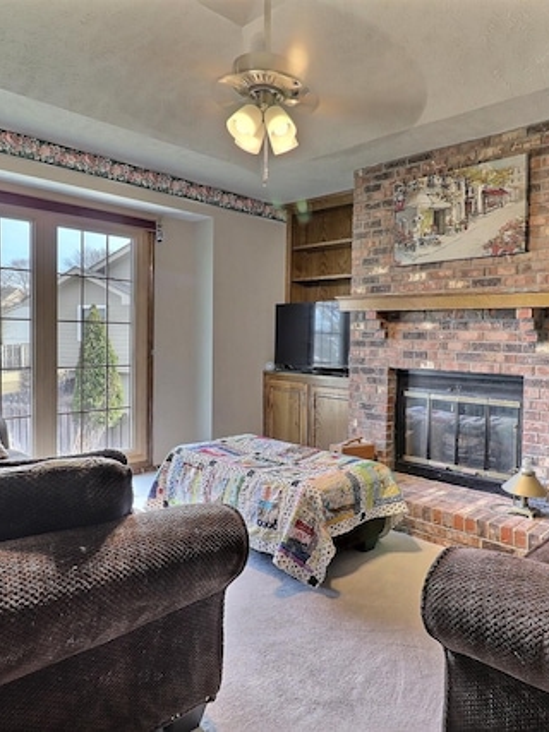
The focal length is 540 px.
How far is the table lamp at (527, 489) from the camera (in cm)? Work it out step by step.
Opposite edges: (539, 479), (508, 511)
Physical size ≈ 25.2 cm
Size in pixels = √((539 - 508)² + (511 - 479)²) = 45 px
Depth = focal length × physical size / size in pixels = 540 × 25.2 / 45 = 302.4 cm
